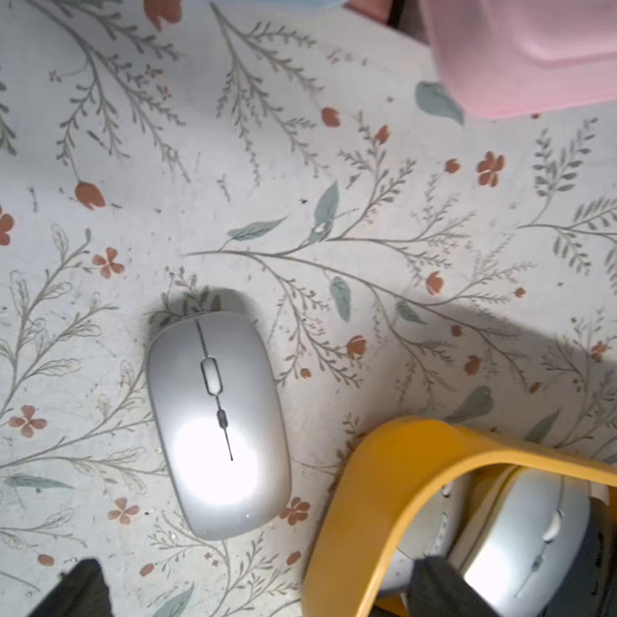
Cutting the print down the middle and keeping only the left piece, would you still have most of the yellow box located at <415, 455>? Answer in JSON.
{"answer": "no"}
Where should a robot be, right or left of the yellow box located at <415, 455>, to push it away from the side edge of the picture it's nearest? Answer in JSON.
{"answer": "right"}
